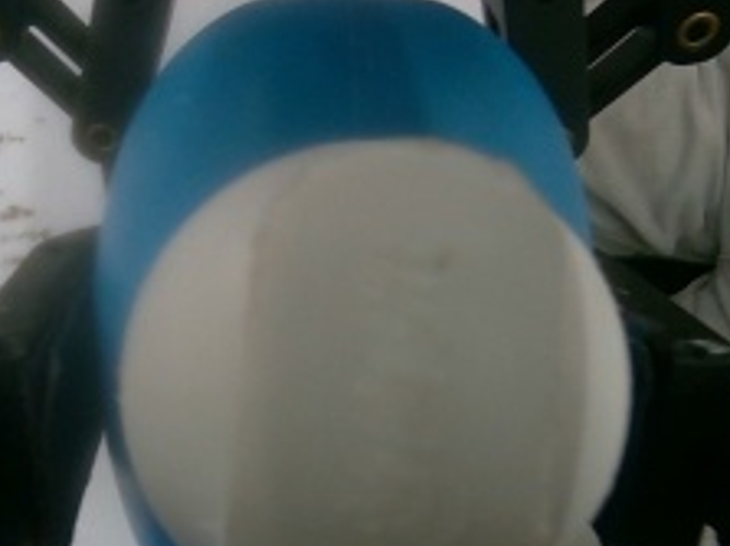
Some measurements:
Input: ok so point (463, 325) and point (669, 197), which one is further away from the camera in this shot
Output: point (669, 197)
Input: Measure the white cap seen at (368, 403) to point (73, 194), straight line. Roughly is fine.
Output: around 29 cm
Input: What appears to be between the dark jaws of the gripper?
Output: A rounded blue object with a large round white end is between the jaws.
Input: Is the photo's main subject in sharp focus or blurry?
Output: It is blurry, with soft edges and little fine detail.
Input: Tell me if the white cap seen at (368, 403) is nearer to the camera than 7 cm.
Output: yes
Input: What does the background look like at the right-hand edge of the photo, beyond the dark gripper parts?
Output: It looks like pale, creased fabric.
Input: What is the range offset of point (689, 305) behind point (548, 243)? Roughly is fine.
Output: around 47 cm
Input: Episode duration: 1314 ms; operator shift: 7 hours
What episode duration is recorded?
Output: 1314 ms
